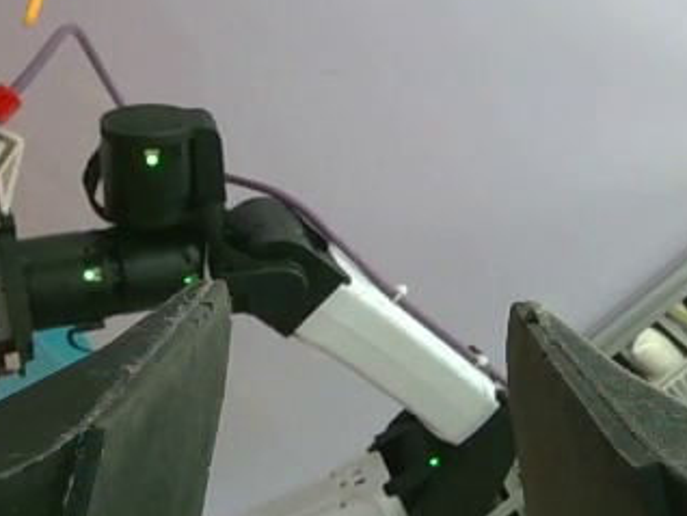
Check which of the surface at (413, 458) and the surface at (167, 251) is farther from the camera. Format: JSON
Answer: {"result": "surface at (413, 458)"}
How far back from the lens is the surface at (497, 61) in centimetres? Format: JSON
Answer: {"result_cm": 87.8}
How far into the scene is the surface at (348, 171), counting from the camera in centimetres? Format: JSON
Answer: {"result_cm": 90.2}
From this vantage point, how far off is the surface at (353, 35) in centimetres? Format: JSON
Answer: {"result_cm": 85.4}
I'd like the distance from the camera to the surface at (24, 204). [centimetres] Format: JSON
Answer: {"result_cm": 88.0}
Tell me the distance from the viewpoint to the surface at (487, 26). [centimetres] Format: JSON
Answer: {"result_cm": 86.3}
